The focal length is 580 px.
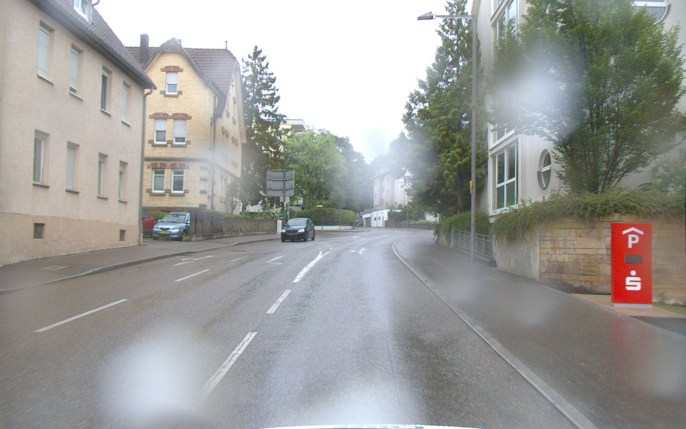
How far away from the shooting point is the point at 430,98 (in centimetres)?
2816

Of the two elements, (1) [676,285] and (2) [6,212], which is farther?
(2) [6,212]

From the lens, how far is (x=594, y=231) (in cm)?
1206

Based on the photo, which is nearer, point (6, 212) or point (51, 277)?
point (51, 277)

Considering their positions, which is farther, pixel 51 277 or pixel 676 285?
pixel 51 277

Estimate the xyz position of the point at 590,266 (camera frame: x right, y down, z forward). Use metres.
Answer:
(5.06, 1.10, 12.08)

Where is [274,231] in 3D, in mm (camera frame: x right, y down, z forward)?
(-5908, 1514, 45820)

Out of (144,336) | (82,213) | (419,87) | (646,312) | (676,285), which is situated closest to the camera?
(144,336)

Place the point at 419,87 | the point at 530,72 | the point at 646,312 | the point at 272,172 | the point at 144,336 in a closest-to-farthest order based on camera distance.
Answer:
the point at 144,336 < the point at 646,312 < the point at 530,72 < the point at 419,87 < the point at 272,172

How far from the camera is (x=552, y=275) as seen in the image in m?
12.8

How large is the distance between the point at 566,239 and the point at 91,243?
51.2 feet

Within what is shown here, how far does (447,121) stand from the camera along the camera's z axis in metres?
26.4

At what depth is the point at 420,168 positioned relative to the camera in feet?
86.5

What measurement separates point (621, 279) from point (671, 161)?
8.18 metres

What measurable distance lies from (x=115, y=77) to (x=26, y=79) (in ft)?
19.6

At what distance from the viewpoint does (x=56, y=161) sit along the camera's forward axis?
17661 millimetres

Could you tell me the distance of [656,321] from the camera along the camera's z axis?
9.36m

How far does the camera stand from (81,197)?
19347 millimetres

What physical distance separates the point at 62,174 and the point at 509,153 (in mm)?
17794

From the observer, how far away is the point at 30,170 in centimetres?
1617

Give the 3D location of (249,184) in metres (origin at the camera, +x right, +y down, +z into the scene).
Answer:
(-9.00, -2.26, 52.28)

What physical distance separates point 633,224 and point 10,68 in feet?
50.9

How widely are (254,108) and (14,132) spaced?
41474mm
